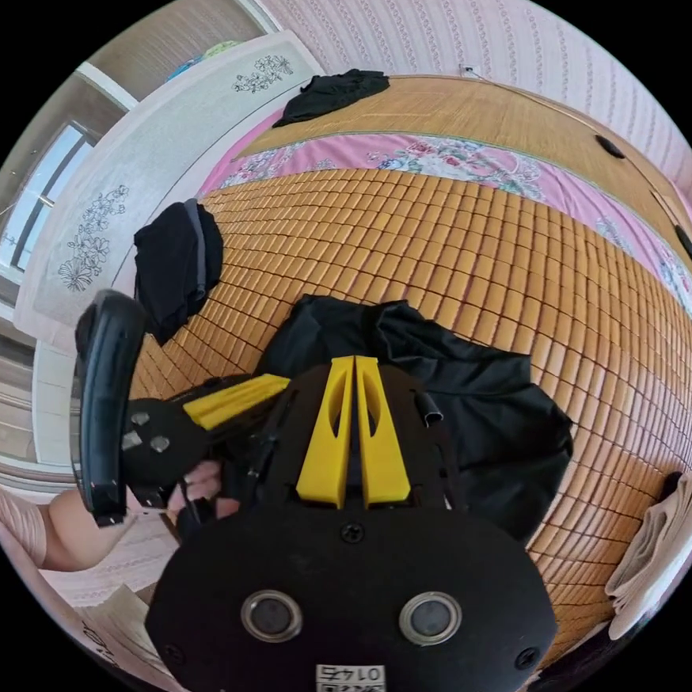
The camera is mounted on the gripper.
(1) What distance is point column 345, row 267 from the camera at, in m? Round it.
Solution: 0.36
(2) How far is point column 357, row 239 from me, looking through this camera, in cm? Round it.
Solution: 37
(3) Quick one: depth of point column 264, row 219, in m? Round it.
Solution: 0.49
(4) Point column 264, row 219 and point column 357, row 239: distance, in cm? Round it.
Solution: 28
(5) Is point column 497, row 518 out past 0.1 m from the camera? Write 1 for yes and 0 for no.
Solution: 1
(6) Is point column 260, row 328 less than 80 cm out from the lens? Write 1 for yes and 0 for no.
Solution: 1
